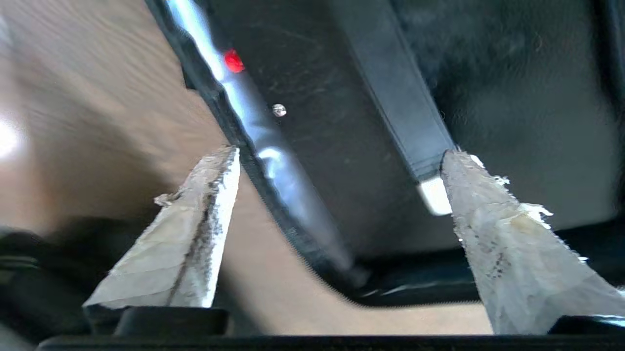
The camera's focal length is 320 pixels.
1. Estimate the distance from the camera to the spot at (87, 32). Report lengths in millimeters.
Approx. 446 mm.
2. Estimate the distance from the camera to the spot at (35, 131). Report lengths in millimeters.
Approx. 616 mm.
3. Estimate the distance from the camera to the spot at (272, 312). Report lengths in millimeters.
Approx. 578 mm.
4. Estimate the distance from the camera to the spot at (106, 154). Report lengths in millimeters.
Approx. 561 mm.
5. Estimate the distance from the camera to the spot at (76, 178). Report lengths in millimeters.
Approx. 642 mm.
